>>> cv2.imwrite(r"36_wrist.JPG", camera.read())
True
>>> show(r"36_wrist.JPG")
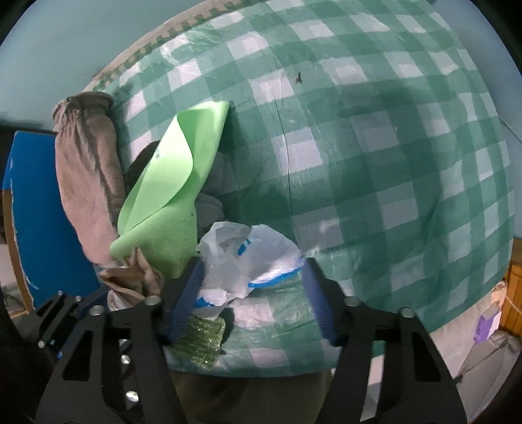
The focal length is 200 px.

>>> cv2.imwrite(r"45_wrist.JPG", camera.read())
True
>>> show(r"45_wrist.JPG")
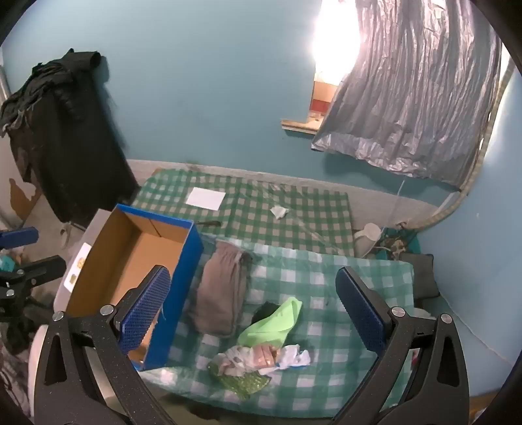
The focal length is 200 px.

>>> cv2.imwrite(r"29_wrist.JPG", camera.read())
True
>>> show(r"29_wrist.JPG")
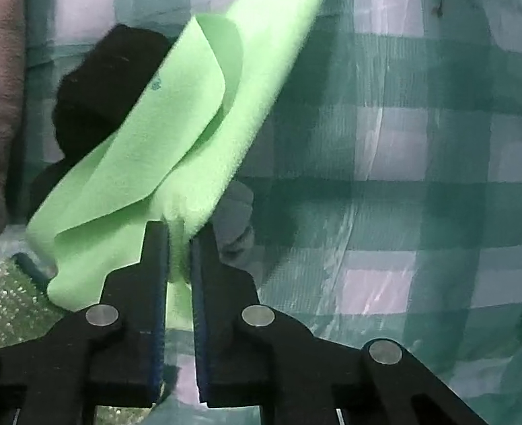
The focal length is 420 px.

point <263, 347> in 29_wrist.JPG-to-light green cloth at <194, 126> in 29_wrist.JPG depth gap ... 2 inches.
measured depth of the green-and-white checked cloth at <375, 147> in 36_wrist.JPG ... 5 inches.
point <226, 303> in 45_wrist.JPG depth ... 15 inches.
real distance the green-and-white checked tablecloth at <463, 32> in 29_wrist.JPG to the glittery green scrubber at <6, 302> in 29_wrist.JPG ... 10 inches.
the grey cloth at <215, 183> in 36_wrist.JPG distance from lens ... 6 inches.
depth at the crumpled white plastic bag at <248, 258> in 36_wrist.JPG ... 4 inches.
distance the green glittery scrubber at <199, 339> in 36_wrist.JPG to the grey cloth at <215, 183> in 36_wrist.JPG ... 6 inches.
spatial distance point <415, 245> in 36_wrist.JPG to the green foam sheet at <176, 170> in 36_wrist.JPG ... 7 inches.
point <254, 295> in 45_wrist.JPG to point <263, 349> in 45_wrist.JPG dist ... 6 inches.
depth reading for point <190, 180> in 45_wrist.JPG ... 43 inches.
